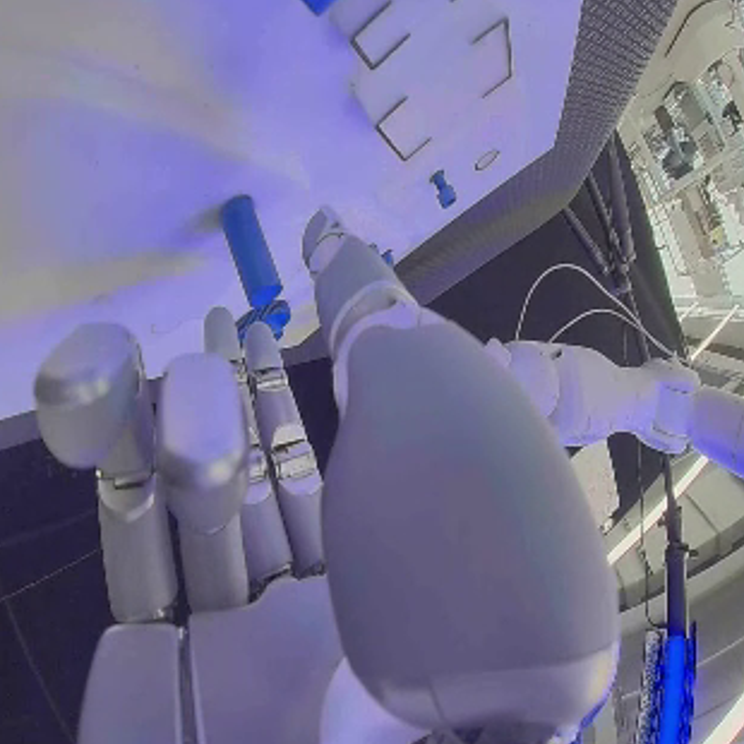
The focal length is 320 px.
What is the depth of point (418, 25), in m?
0.088
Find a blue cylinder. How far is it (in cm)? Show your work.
Position in the image: (241, 224)
Opposite edges: (232, 200), (268, 302)
Apparent size = sqrt((268 - 232)**2 + (302 - 200)**2) = 108 px
True size ~ 4.3 cm
Depth = focal length * true size / apparent size = 320 * 4.3 / 108 = 12.7 cm
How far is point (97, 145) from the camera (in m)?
0.074
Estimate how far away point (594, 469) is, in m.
1.011
